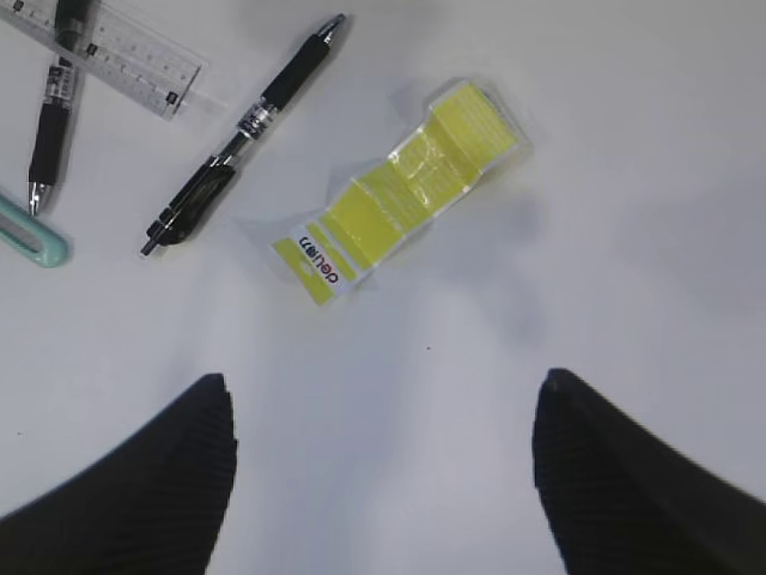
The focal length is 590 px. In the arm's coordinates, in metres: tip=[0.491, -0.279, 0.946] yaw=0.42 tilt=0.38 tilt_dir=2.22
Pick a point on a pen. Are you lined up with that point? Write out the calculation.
Pen: at (187, 210)
Spot straight below the gripper: (404, 299)
Offset right in the image ≈ -0.102 m
Offset up in the image ≈ 0.043 m
Image right, in the arm's axes = (cos(yaw), sin(yaw)) = (cos(0.42), sin(0.42)) = (0.913, 0.408)
Image up, in the arm's axes = (-sin(yaw), cos(yaw)) = (-0.408, 0.913)
Move = offset right * image right + offset up * image up = -0.102 * (0.913, 0.408) + 0.043 * (-0.408, 0.913) = (-0.111, -0.002) m
Goal = tip + move = (0.491, -0.279) + (-0.111, -0.002) = (0.380, -0.281) m
Length of the move = sqrt((-0.111)^2 + (-0.002)^2) = 0.111 m
Lined up (within 0.02 m)? 0.111 >= 0.02, so no
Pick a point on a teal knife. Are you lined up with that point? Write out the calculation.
Teal knife: at (22, 232)
Spot straight below the gripper: (404, 299)
Offset right in the image ≈ -0.186 m
Offset up in the image ≈ 0.033 m
Image right, in the arm's axes = (cos(yaw), sin(yaw)) = (cos(0.42), sin(0.42)) = (0.913, 0.408)
Image up, in the arm's axes = (-sin(yaw), cos(yaw)) = (-0.408, 0.913)
Move = offset right * image right + offset up * image up = -0.186 * (0.913, 0.408) + 0.033 * (-0.408, 0.913) = (-0.183, -0.046) m
Goal = tip + move = (0.491, -0.279) + (-0.183, -0.046) = (0.308, -0.325) m
Length of the move = sqrt((-0.183)^2 + (-0.046)^2) = 0.189 m
Lined up (within 0.02 m)? 0.189 >= 0.02, so no
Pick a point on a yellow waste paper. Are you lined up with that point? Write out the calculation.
Yellow waste paper: at (467, 137)
Spot straight below the gripper: (404, 299)
Offset right in the image ≈ 0.028 m
Offset up in the image ≈ 0.074 m
Image right, in the arm's axes = (cos(yaw), sin(yaw)) = (cos(0.42), sin(0.42)) = (0.913, 0.408)
Image up, in the arm's axes = (-sin(yaw), cos(yaw)) = (-0.408, 0.913)
Move = offset right * image right + offset up * image up = 0.028 * (0.913, 0.408) + 0.074 * (-0.408, 0.913) = (-0.005, 0.079) m
Goal = tip + move = (0.491, -0.279) + (-0.005, 0.079) = (0.486, -0.200) m
Length of the move = sqrt((-0.005)^2 + 0.079^2) = 0.079 m
Lined up (within 0.02 m)? 0.079 >= 0.02, so no
